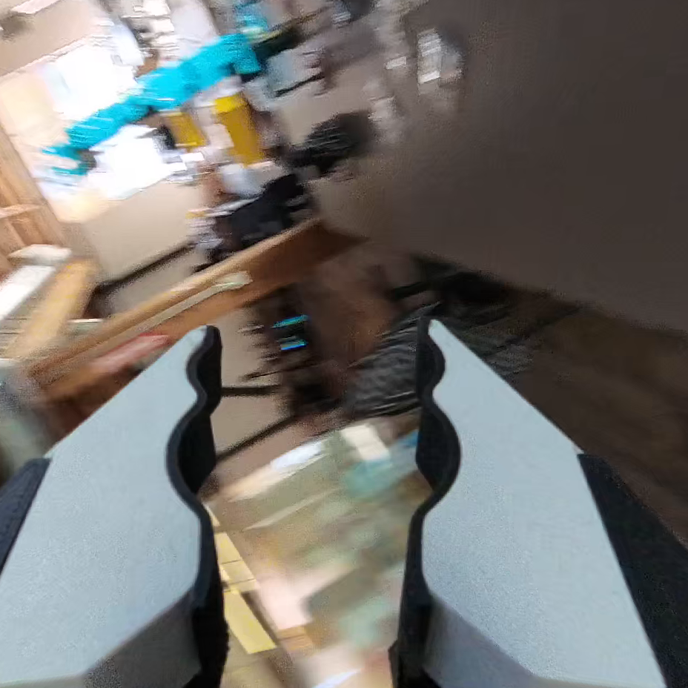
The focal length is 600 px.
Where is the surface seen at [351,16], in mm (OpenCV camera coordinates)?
(5, -303, 581)

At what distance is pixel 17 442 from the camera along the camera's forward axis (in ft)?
10.047

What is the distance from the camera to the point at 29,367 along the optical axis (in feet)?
12.421

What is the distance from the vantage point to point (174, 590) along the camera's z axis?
6.9 centimetres

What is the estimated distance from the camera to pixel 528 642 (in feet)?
0.212

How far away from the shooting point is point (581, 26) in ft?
1.091

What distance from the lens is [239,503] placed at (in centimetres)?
431.4

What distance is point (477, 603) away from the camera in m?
0.069

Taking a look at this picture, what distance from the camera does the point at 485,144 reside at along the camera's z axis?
0.471 m

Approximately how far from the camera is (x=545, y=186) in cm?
42.7
